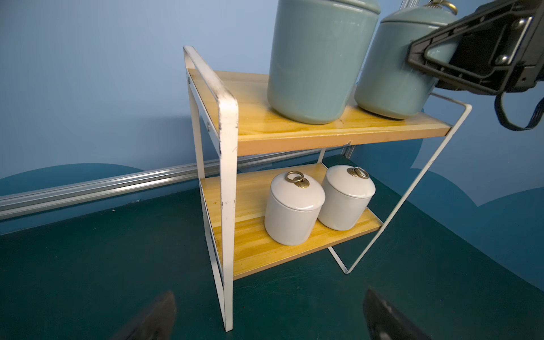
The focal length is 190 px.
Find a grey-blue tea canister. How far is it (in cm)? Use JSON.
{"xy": [323, 31], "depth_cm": 12.1}
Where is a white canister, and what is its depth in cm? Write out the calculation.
Location: (297, 194)
Endpoints: (277, 241), (305, 174)
Apparent size = √((305 − 277)² + (241 − 174)²) = 73 px
Physical size ≈ 9.5 cm
Distance = focal length × physical size ÷ apparent size = 190 × 9.5 ÷ 73 = 24.7 cm
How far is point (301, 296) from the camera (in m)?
0.372
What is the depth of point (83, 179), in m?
0.422
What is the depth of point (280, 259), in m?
0.256
